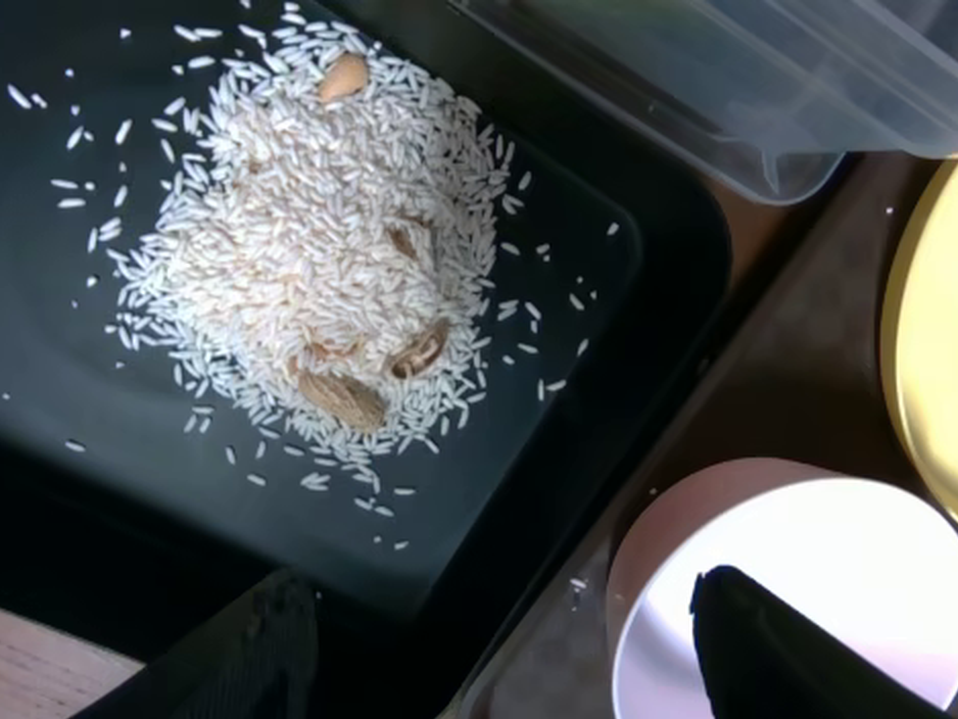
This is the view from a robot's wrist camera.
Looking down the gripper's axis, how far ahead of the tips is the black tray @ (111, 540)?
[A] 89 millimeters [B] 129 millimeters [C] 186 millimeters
[A] 89 millimeters
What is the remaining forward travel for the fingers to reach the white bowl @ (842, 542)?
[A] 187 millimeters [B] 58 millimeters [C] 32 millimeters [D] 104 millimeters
[D] 104 millimeters
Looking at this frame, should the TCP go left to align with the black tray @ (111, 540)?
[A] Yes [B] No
[A] Yes
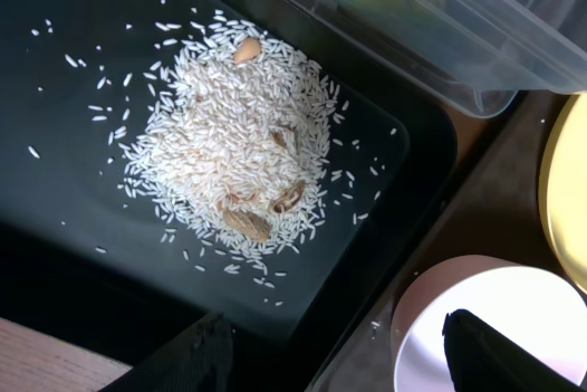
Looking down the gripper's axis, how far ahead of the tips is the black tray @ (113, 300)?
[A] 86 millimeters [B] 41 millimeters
[A] 86 millimeters
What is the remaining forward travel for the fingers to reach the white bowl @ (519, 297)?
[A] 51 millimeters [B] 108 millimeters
[B] 108 millimeters
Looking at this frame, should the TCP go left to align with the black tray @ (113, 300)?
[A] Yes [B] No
[A] Yes
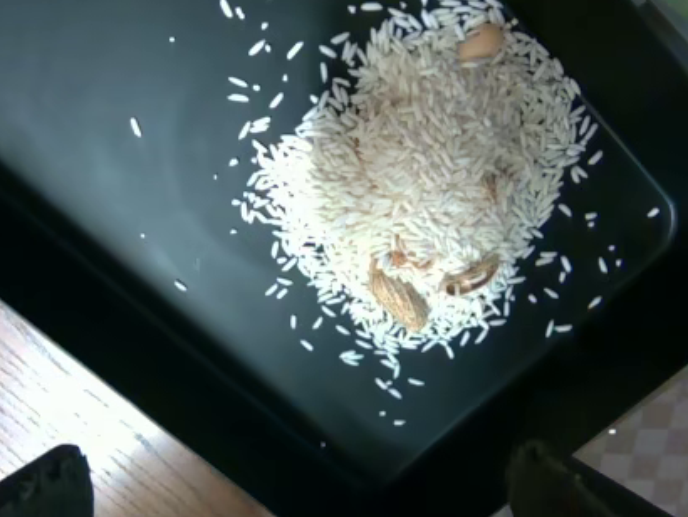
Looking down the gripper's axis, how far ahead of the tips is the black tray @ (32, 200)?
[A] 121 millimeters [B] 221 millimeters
[A] 121 millimeters
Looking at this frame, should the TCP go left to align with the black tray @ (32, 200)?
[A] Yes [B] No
[A] Yes
